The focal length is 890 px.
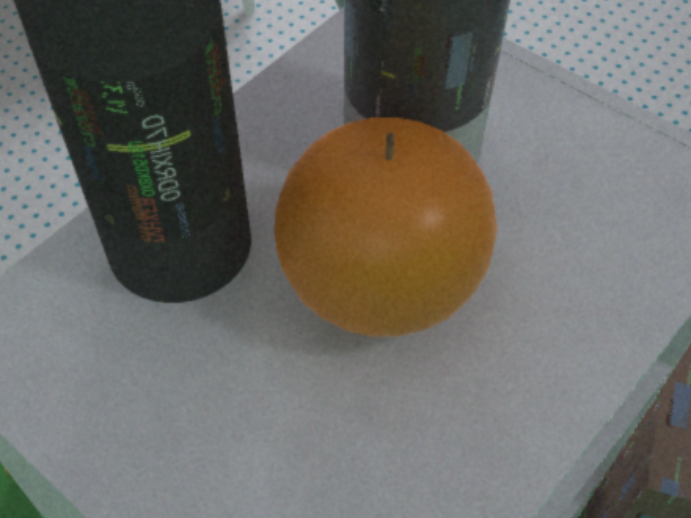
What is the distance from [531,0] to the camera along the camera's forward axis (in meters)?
2.11

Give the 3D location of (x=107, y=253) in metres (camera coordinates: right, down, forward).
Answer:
(-0.093, -0.002, 0.342)

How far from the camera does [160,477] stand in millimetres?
305

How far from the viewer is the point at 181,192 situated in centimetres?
30.0

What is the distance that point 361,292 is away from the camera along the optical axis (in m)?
0.29

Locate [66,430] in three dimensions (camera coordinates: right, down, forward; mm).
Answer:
(-101, 62, 315)

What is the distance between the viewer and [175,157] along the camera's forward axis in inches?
11.28

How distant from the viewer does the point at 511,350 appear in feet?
1.11

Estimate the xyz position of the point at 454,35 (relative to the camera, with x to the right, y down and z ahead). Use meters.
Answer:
(0.037, -0.076, 0.311)

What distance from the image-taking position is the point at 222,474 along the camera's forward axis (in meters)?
0.31

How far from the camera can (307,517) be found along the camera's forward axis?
29.7cm

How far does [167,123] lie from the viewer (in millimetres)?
274
